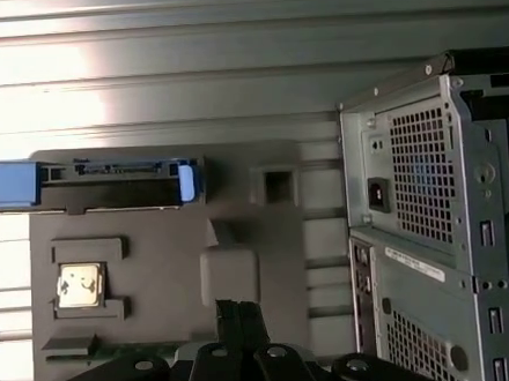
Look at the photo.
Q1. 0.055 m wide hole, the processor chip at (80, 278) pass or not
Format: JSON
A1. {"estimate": true}

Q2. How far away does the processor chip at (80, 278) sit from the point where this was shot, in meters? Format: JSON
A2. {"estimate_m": 0.353}

